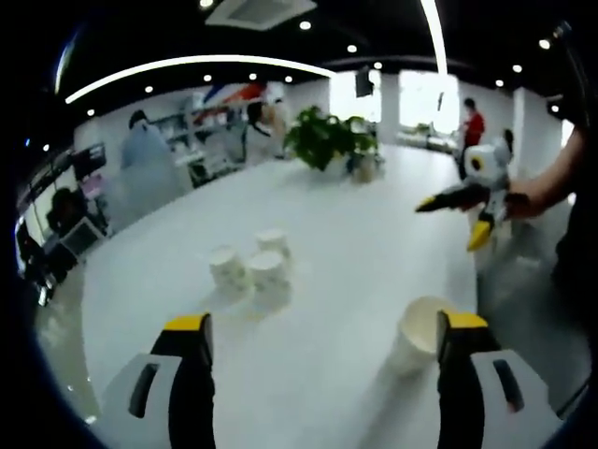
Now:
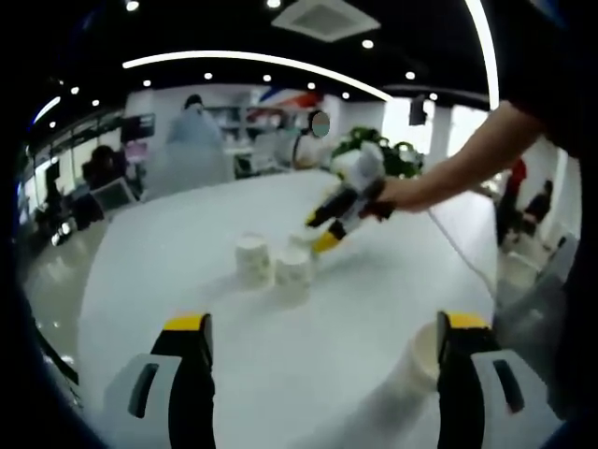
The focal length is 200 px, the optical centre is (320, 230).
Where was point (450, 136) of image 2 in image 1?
[400, 101]
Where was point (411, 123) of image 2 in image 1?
[358, 94]
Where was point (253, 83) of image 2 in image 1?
[195, 86]
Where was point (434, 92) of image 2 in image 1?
[378, 61]
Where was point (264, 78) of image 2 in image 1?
[205, 78]
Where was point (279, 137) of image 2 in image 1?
[229, 134]
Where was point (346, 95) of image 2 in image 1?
[289, 79]
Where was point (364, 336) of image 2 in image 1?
[354, 320]
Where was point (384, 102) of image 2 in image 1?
[328, 79]
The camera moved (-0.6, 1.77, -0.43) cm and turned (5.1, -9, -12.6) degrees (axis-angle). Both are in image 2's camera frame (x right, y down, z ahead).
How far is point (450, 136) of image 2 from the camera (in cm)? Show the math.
Match in image 1: (400, 101)
Lens distortion: too large to triangulate
Estimated depth ≈ 393.4 cm
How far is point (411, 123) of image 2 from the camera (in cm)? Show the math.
Match in image 1: (358, 94)
Lens distortion: too large to triangulate
Estimated depth ≈ 185.3 cm
